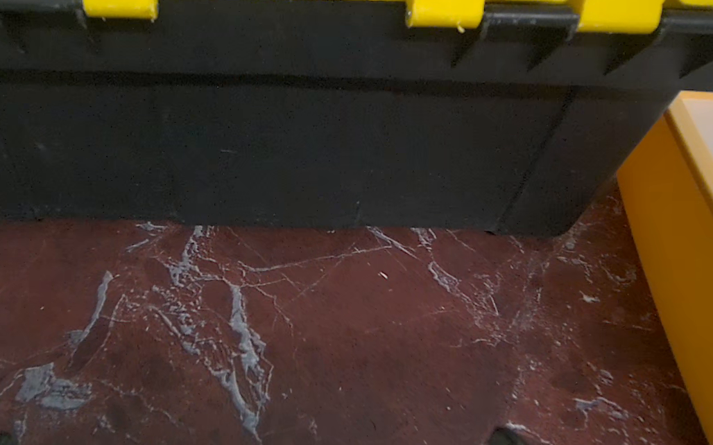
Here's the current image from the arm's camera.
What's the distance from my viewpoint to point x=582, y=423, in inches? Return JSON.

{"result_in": 8.8}

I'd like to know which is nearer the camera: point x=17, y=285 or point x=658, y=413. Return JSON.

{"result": "point x=17, y=285"}

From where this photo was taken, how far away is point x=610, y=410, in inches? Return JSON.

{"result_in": 9.1}

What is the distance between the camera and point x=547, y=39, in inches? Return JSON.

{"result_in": 6.4}

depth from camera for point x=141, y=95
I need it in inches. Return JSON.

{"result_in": 6.5}

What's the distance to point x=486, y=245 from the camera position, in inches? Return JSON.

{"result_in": 10.9}

